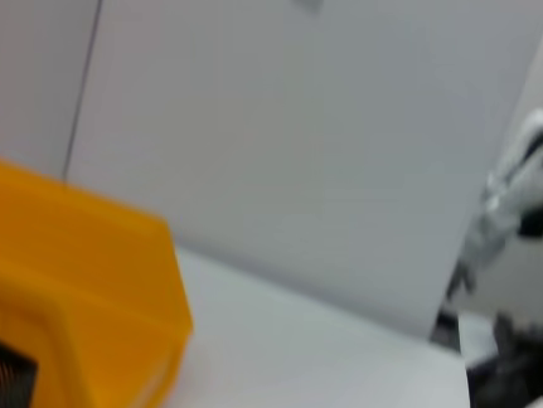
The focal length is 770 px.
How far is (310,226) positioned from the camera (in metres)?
0.760

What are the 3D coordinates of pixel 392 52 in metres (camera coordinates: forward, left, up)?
(0.704, -0.109, 0.138)

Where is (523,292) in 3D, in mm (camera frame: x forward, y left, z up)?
(2301, -735, -260)

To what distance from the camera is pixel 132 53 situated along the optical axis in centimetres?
75.4

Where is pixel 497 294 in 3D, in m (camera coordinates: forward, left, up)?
(2.329, -0.667, -0.268)

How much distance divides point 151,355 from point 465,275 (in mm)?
1711

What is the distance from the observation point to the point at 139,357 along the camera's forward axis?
1.513 feet

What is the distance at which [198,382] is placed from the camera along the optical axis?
546 mm

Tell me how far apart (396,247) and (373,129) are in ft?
0.385

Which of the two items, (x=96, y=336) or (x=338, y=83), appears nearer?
(x=96, y=336)

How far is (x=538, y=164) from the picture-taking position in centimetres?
181.0

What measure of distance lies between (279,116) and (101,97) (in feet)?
0.605

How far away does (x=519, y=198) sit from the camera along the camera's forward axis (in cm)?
186.8

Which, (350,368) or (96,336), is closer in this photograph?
(96,336)

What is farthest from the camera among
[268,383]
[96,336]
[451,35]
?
[451,35]

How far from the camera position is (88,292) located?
0.480m

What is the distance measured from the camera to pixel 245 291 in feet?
2.357

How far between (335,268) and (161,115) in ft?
0.761

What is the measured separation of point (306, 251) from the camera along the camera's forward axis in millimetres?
768

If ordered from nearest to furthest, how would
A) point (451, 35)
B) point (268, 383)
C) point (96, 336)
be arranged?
point (96, 336)
point (268, 383)
point (451, 35)

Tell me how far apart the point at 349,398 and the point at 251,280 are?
0.194m
